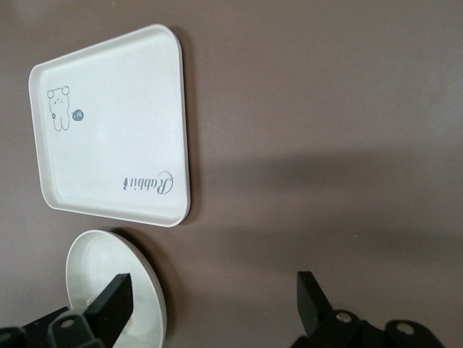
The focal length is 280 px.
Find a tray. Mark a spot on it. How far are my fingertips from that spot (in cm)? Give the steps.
Where the fingertips would meet: at (214, 277), depth ≈ 16.4 cm
Tray: at (108, 104), depth ≈ 36.1 cm
Forward = object depth − fingertip depth = 36.1 − 16.4 = 19.7 cm
Right of the fingertips ≈ -15.0 cm
Down from the fingertips ≈ -15.1 cm
Straight-line distance = √(forward² + right² + down²) = √(19.7² + (-15.0)² + (-15.1)²) = 29.0 cm
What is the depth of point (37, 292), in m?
0.538
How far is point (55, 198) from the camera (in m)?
0.455
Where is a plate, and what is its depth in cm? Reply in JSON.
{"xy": [100, 255], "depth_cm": 41.0}
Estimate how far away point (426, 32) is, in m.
0.190
